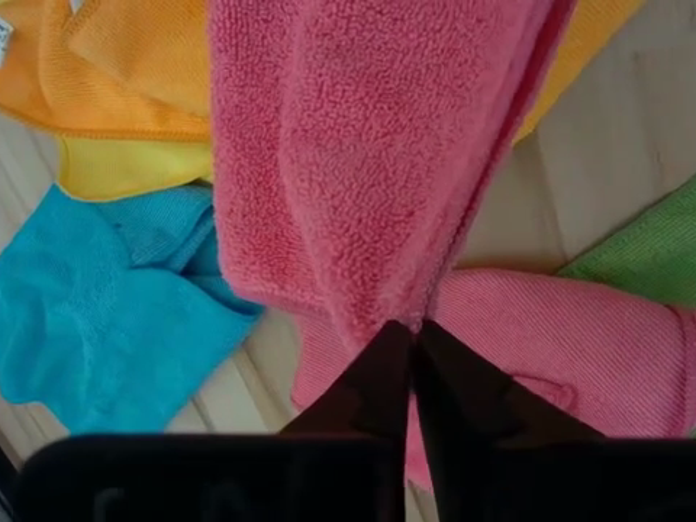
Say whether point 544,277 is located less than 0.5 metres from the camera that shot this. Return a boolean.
True
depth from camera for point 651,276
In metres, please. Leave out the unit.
0.214
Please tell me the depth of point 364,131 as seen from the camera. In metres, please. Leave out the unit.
0.127
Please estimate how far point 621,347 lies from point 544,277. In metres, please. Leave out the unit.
0.049
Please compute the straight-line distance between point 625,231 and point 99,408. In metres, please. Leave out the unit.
0.383
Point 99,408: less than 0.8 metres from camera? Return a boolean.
True
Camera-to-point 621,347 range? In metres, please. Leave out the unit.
0.196
